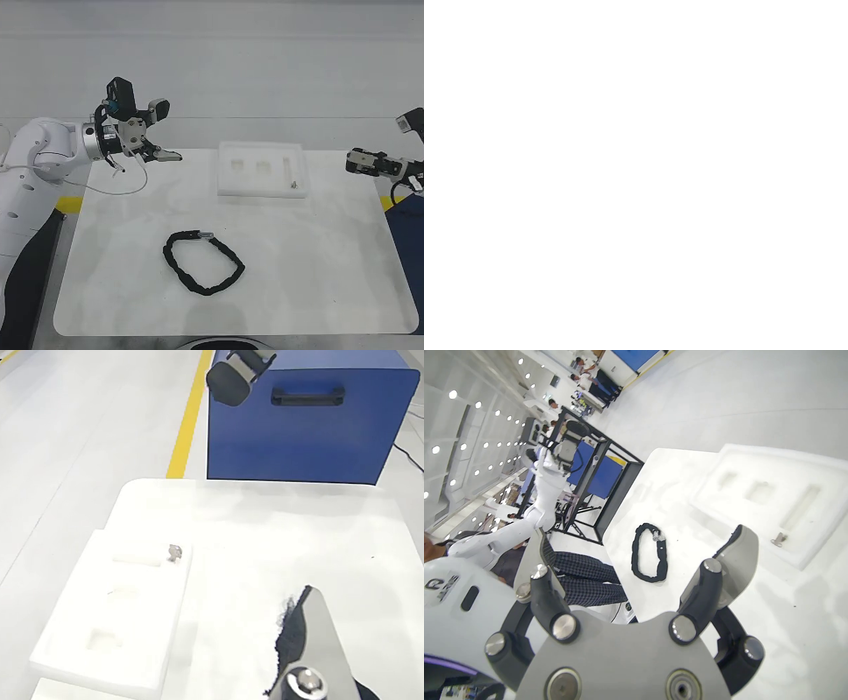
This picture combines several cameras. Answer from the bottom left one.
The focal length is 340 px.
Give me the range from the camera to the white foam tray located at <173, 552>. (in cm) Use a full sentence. The white foam tray located at <173, 552> has a depth from the camera of 61.8 cm.
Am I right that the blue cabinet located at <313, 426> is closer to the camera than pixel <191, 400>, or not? yes
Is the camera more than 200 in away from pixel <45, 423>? no
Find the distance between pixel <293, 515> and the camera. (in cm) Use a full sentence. Pixel <293, 515> has a depth from the camera of 76.0 cm.
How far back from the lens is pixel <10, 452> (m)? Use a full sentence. The estimated depth of pixel <10, 452> from the camera is 2.136 m.
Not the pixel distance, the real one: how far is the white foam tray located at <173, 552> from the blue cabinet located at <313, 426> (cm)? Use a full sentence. The segment joining the white foam tray located at <173, 552> and the blue cabinet located at <313, 426> has a length of 44.0 cm.
